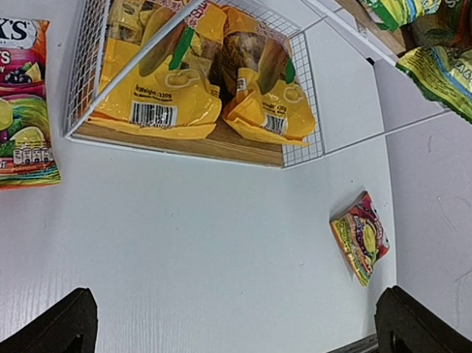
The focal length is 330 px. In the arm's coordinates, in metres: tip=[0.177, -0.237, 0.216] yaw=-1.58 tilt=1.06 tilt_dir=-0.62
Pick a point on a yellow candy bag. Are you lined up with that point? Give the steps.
Yellow candy bag: pixel (269, 111)
Going straight down, the gripper lands at: (55, 267)
Offset right in the image ≈ 0.197 m
Offset up in the image ≈ 0.183 m
Image right, in the arm's axes = (cos(yaw), sin(yaw)) = (cos(-1.58), sin(-1.58)) = (-0.009, -1.000)
Image up, in the arm's axes = (-sin(yaw), cos(yaw)) = (1.000, -0.009)
Move = offset right × image right + offset up × image up = 0.197 × (-0.009, -1.000) + 0.183 × (1.000, -0.009) = (0.181, -0.199) m
Goal = tip + move = (0.177, -0.237) + (0.181, -0.199) = (0.358, -0.436) m
Distance to move = √(0.181² + (-0.199)²) = 0.269 m
Lined up (within 0.02 m)? 0.269 ≥ 0.02, so no
